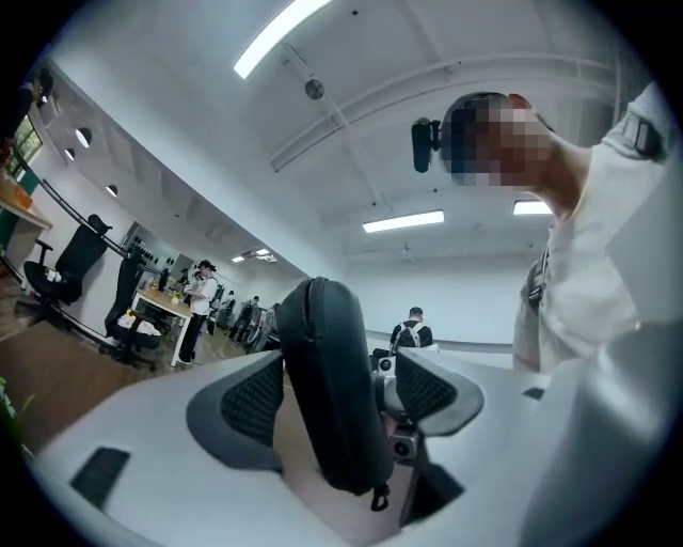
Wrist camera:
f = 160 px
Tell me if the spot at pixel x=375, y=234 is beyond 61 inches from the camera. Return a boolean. True
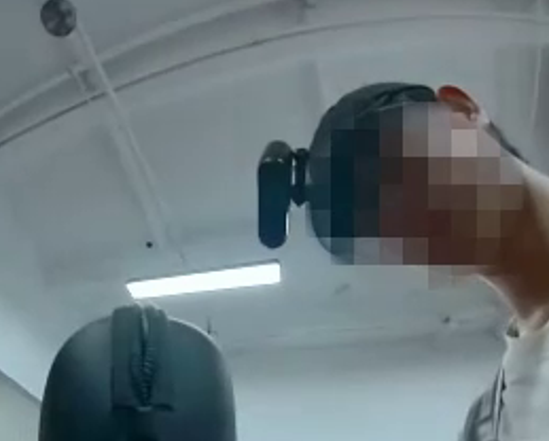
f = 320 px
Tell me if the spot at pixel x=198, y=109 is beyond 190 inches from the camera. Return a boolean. False
